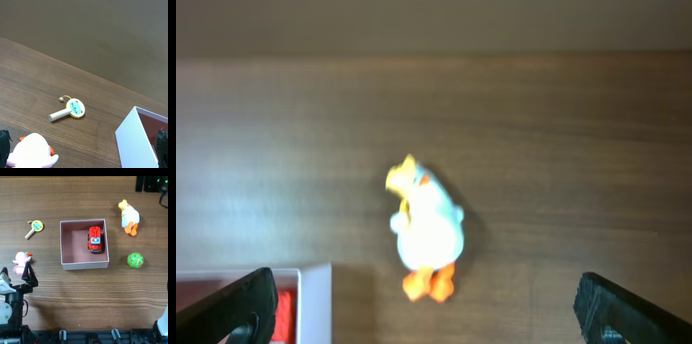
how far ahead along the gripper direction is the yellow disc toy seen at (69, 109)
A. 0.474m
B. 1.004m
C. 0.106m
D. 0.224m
D
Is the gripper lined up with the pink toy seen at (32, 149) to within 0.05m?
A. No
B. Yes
A
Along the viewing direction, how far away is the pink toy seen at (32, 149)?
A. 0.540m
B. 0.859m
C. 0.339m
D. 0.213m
D
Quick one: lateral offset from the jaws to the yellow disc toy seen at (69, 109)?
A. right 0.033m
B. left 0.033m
B
